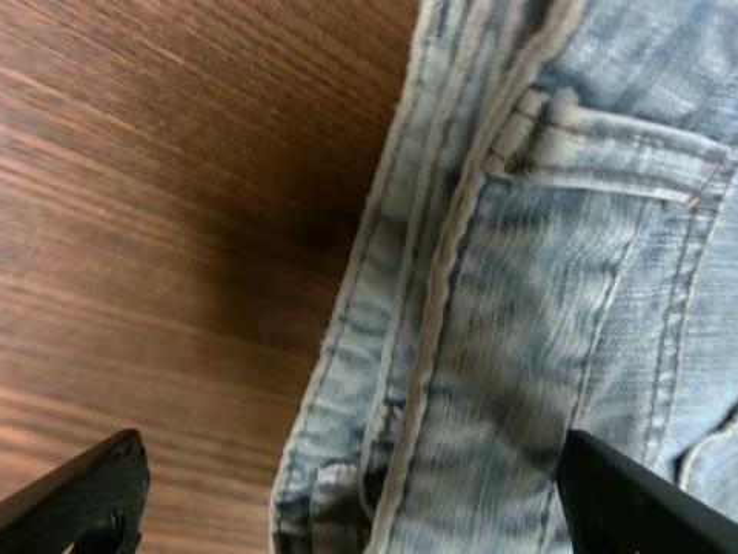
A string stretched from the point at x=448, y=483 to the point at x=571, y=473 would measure 0.9 inches.
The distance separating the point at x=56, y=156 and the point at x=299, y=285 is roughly 2.2 inches.
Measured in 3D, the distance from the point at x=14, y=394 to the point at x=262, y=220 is 2.6 inches.
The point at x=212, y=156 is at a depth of 3.8 inches.
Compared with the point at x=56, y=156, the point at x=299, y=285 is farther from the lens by 1.2 inches.
